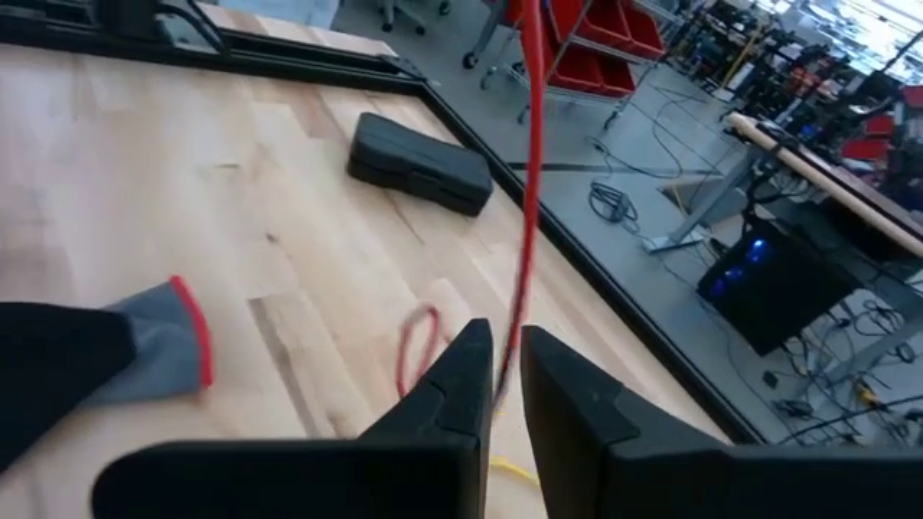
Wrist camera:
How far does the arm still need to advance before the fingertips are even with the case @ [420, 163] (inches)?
15.8 in
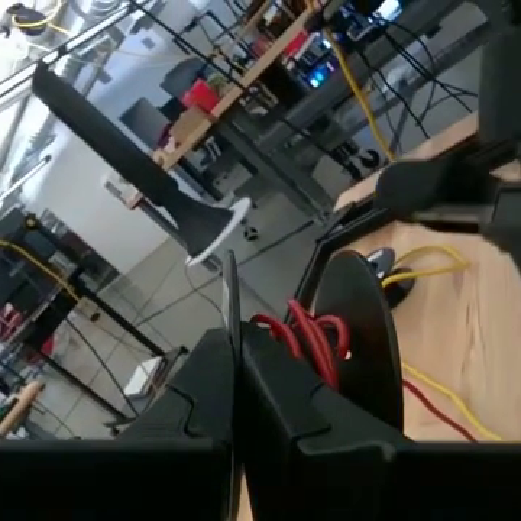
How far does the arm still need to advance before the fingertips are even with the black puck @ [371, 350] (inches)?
0.3 in
